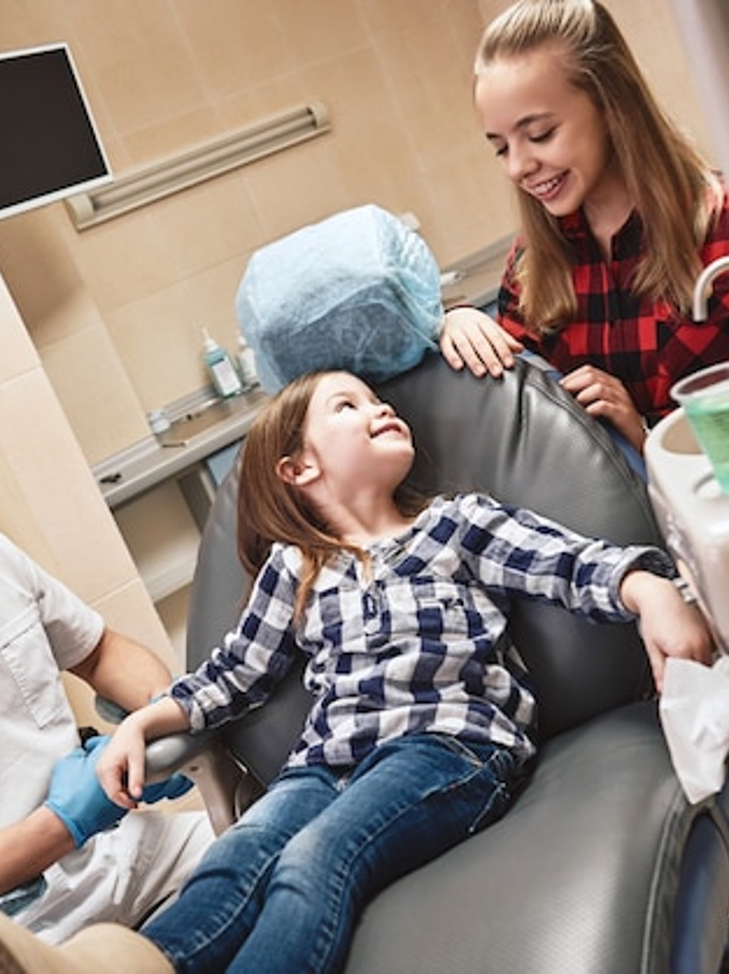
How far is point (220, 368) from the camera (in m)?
3.53
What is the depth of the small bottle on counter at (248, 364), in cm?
357.0
